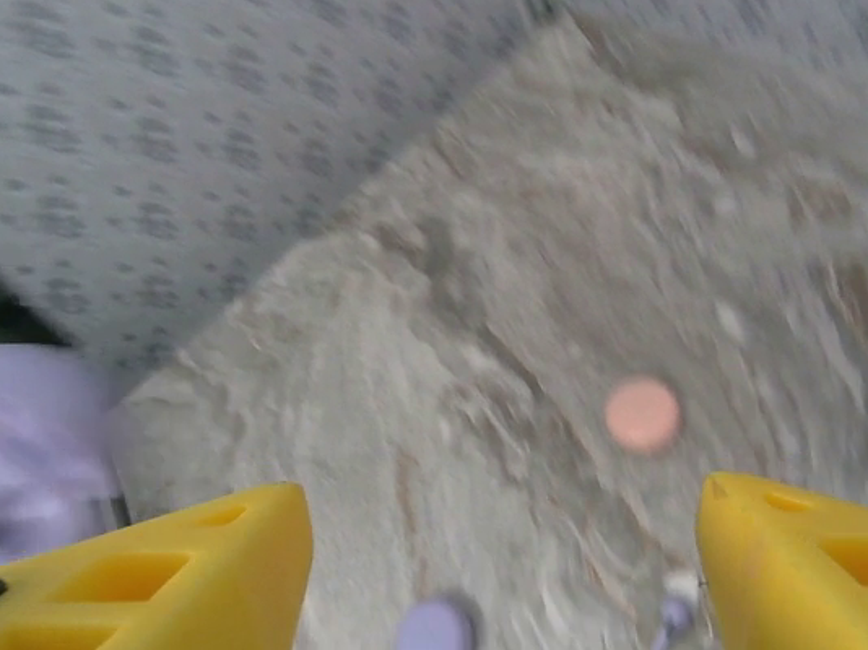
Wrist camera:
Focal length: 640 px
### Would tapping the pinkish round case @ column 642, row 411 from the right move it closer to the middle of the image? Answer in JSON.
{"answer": "yes"}

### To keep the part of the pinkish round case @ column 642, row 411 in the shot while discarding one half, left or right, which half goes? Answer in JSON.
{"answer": "left"}

